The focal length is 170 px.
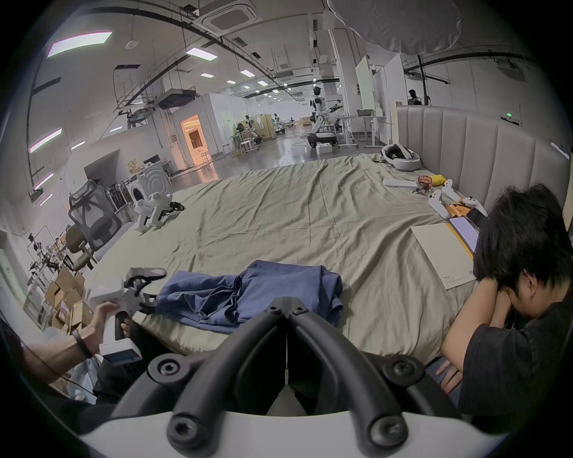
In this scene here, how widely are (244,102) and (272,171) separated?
7.280 m

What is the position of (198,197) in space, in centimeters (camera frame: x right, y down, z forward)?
(-56.2, -20.7, 98.4)

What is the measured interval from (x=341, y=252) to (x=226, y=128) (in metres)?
7.647

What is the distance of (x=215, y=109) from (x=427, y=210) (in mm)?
7674

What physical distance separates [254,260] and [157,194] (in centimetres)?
74.0

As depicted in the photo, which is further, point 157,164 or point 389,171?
point 157,164

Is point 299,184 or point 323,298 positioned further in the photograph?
point 299,184

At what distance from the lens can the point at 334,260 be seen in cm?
37.5

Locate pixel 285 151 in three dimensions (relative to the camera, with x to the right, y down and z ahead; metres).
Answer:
(-0.027, -2.100, 4.256)

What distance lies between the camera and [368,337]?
0.725 feet

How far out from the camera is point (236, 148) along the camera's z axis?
588.8 cm

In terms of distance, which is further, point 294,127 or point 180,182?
point 294,127

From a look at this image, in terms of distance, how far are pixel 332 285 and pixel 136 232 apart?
115.3 cm

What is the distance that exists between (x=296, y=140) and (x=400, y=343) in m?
6.008

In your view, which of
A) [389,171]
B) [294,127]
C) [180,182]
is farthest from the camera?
[294,127]

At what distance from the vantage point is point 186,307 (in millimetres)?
302

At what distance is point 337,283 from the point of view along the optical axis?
0.941ft

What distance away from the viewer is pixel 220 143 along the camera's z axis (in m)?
6.088

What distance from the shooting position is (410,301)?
0.245 m

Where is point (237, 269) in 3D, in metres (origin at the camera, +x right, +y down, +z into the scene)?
(-0.122, 0.100, 0.405)

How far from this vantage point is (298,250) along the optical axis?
0.423m

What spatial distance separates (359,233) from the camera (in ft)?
1.391

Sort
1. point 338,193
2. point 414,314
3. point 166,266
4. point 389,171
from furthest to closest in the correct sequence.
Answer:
point 389,171, point 338,193, point 166,266, point 414,314
